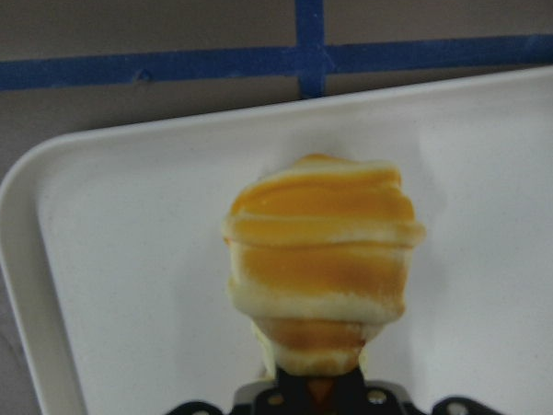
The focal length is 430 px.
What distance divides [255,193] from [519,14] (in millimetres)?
116

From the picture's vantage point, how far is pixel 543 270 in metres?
0.168

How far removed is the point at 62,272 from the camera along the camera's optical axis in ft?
0.531

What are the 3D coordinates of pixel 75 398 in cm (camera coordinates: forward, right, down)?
(17.0, -8.0, 7.6)

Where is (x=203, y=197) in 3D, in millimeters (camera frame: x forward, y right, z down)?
(159, -27, -4)

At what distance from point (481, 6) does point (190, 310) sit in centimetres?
15.5

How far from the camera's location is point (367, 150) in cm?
15.7

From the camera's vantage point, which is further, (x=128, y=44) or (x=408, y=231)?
(x=128, y=44)

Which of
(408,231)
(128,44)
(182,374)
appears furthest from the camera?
(182,374)

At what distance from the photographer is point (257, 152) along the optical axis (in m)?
0.156

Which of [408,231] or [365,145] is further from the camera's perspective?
[365,145]

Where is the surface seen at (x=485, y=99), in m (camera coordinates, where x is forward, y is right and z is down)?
(0.154, 0.075, -0.039)

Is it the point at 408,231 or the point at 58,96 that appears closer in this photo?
the point at 408,231

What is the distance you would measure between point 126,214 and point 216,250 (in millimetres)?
36

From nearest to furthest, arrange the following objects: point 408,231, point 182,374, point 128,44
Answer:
point 408,231, point 128,44, point 182,374

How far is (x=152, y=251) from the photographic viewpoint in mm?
162

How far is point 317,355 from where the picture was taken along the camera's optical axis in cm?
12.1

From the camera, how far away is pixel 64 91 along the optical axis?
0.153 meters

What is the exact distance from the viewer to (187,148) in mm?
154

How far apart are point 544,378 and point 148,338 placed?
16.4 centimetres

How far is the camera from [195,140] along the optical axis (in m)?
0.153

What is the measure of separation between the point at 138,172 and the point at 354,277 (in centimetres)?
8.6

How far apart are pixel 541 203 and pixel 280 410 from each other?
0.417 feet
